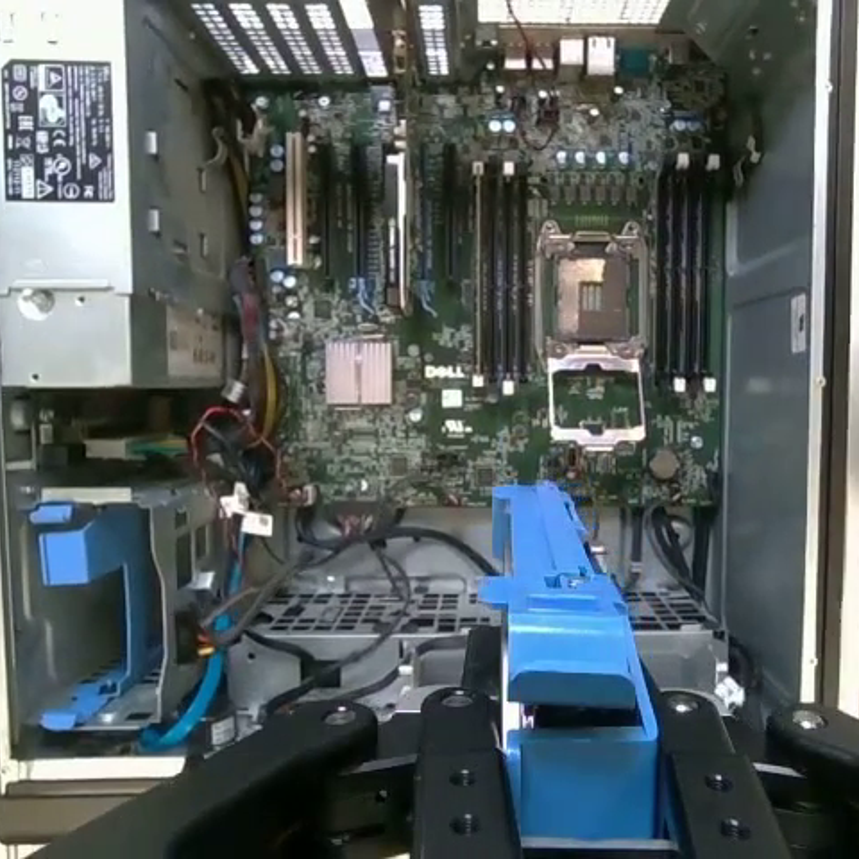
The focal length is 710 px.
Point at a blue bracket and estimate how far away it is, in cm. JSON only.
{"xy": [586, 782], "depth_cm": 10.3}
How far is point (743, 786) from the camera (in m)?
0.090
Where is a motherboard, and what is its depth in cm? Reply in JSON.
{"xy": [485, 255], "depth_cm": 48.7}
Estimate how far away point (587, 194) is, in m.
0.482
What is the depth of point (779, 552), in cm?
39.4
